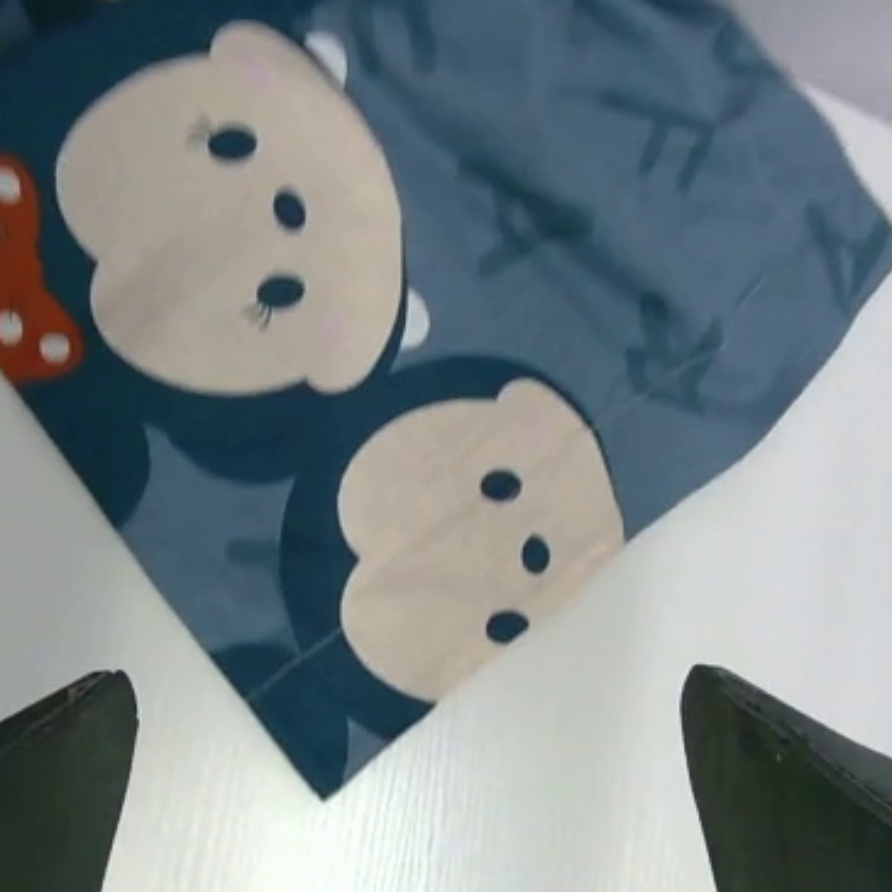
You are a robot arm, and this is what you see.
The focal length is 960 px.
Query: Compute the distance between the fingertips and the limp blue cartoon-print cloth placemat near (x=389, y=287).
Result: 270 millimeters
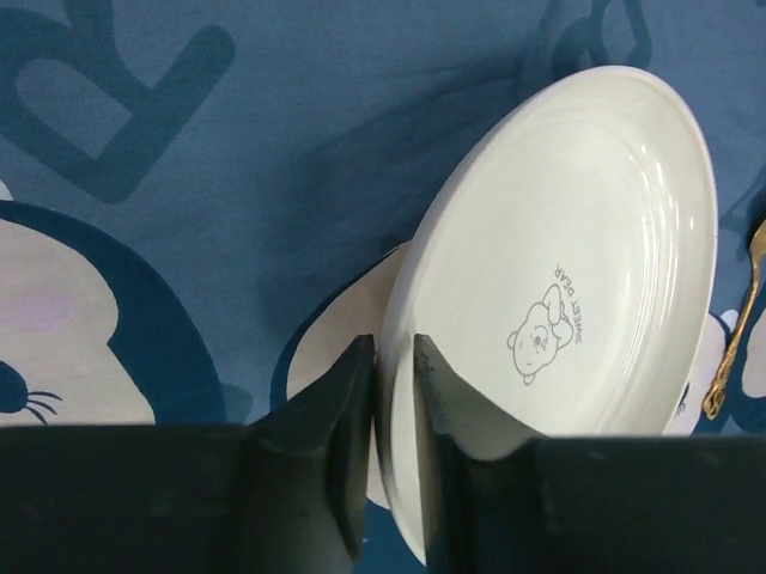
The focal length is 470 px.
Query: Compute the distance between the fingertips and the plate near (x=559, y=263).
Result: 86 millimeters
